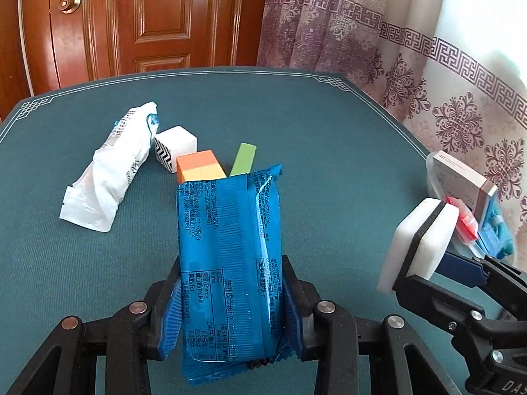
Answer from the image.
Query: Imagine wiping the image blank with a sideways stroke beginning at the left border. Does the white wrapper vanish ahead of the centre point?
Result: yes
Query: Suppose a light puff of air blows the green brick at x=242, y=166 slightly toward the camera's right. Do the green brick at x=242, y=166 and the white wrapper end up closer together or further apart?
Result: further apart
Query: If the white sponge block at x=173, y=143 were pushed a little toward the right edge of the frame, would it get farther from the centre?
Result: no
